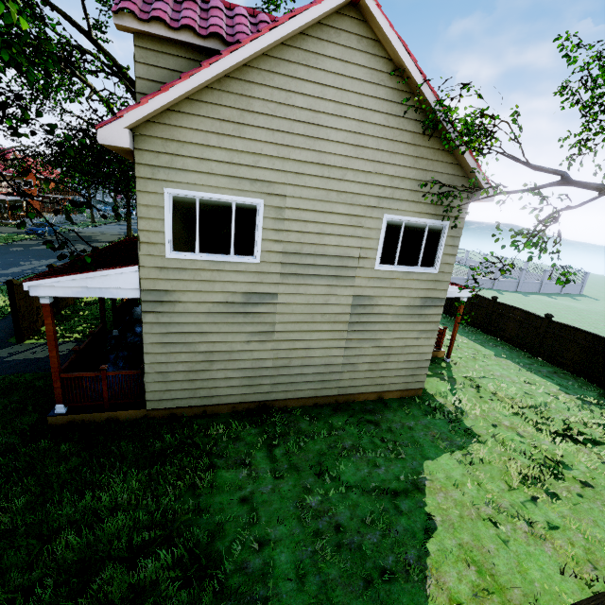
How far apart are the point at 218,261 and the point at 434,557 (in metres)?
6.78

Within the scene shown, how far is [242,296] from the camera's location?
23.4ft

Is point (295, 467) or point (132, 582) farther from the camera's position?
point (295, 467)

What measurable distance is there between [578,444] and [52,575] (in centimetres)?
1139

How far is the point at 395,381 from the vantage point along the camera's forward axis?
9.26 m

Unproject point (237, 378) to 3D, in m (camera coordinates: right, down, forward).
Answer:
(-1.66, 1.95, 7.75)

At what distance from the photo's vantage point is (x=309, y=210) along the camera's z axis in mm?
6977

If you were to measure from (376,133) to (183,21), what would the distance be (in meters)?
4.29

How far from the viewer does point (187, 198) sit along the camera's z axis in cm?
625

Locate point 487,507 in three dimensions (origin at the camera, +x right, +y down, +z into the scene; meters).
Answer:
(3.70, 4.09, 6.05)

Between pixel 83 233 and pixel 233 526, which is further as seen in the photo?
pixel 83 233

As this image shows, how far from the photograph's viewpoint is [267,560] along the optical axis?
472 centimetres

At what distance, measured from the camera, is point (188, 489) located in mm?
5742

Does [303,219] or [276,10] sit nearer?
[303,219]

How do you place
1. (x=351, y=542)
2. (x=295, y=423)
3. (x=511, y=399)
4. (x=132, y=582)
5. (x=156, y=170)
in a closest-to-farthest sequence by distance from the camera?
1. (x=132, y=582)
2. (x=351, y=542)
3. (x=156, y=170)
4. (x=295, y=423)
5. (x=511, y=399)

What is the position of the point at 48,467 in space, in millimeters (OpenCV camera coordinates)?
(-4759, 3093, 5672)

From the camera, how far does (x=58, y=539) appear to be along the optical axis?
4.55 metres

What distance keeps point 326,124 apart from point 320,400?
701 cm

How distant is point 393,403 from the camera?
9203 millimetres

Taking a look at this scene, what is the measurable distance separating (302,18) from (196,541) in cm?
926

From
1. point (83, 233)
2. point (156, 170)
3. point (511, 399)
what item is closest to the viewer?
point (156, 170)

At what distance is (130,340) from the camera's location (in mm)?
10641

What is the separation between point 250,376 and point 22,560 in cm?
475
